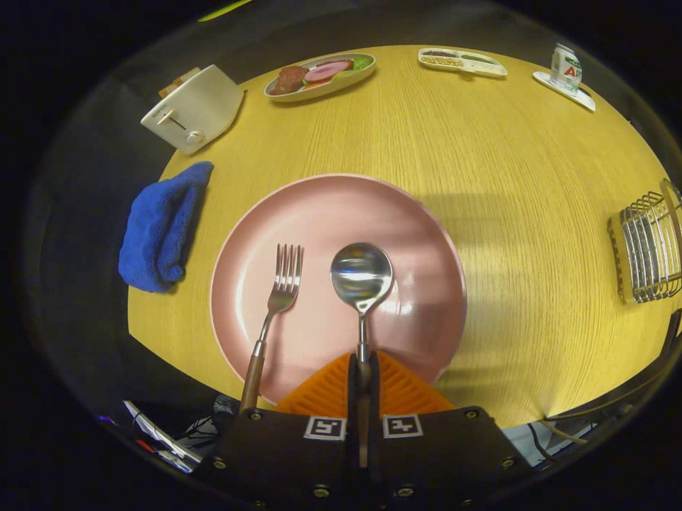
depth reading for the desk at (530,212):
14 centimeters.
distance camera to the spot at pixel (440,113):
20 centimeters.
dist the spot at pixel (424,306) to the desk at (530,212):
12 centimeters.
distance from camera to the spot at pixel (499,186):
15 centimeters.
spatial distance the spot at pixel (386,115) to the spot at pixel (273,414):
31 centimeters.
